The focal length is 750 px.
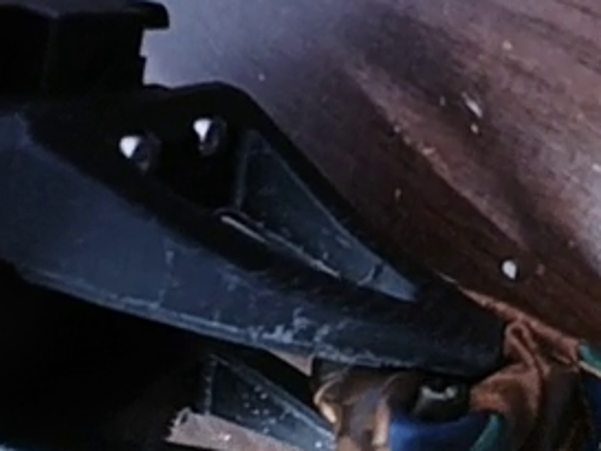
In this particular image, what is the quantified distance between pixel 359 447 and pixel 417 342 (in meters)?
0.017

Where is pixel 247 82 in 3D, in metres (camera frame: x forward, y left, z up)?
(0.180, 0.013, 0.035)

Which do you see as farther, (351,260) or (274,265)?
(351,260)

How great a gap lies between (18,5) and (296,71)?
0.219 feet

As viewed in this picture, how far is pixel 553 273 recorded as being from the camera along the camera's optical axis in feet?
0.368

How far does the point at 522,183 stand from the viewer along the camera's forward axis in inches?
4.51

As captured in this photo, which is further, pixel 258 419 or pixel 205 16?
pixel 205 16

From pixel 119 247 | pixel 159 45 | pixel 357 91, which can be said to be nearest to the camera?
pixel 119 247

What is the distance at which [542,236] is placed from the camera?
11.3 cm

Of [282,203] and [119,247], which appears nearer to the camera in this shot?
[119,247]

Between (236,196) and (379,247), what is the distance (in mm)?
32

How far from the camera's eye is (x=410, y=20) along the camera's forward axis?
5.11 inches

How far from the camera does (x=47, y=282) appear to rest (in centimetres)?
10.7

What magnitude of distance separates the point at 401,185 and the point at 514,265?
0.097ft

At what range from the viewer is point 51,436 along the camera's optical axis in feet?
0.399

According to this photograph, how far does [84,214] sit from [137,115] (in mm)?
23

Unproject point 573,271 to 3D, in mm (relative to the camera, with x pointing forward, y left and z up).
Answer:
(109, -41, -8)

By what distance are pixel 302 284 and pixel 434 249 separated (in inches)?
1.55

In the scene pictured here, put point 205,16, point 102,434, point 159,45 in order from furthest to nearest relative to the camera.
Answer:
point 159,45
point 205,16
point 102,434

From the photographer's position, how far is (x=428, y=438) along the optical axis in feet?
0.307

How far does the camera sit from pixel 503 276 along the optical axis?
12.1 cm

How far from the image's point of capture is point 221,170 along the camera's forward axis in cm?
13.7

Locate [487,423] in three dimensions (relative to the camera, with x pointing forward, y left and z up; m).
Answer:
(0.094, -0.024, -0.026)
